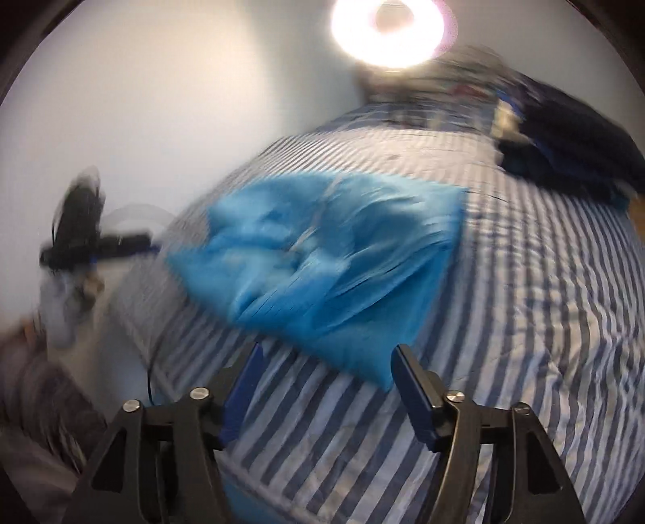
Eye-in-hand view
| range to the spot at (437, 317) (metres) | 0.196 |
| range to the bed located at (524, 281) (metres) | 0.187 |
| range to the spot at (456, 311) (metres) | 0.193 |
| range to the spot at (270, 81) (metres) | 0.714 |
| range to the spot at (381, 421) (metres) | 0.163 |
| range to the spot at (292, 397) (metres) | 0.193 |
